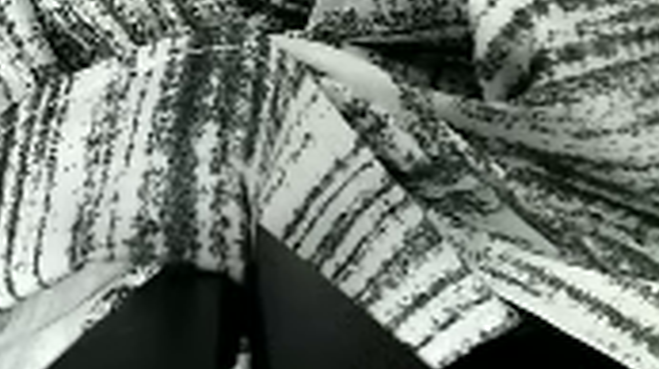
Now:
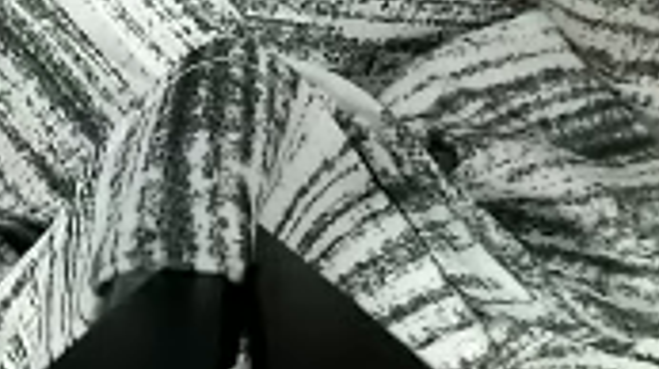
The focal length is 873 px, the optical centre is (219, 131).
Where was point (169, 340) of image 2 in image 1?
on the gripper
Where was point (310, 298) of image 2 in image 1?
on the gripper
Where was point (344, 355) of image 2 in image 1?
on the gripper
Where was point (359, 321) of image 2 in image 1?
on the gripper
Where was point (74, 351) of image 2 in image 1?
on the gripper
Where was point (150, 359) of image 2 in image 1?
on the gripper
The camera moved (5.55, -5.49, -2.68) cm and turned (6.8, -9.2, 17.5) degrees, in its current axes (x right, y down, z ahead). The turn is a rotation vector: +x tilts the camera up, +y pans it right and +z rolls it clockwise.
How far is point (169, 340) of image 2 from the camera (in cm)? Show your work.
In image 1: it moves with the camera, so can't triangulate
Depth ≈ 10.6 cm
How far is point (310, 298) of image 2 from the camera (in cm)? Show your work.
In image 1: it moves with the camera, so can't triangulate
Depth ≈ 11.4 cm
